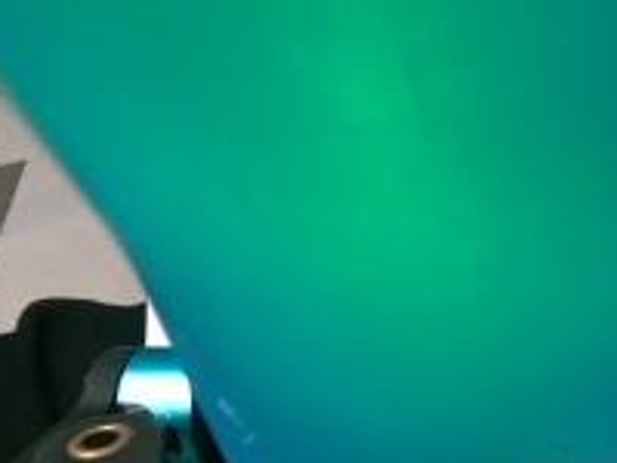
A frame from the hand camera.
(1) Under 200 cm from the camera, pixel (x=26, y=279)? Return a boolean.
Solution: true
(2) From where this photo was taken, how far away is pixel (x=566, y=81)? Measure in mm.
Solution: 37 mm
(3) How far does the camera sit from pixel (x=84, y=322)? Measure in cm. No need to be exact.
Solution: 33 cm
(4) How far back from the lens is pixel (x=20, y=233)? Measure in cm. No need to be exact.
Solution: 143 cm
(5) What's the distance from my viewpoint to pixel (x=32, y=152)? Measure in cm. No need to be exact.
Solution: 162 cm
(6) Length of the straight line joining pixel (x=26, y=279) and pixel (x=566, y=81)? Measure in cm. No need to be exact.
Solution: 139 cm
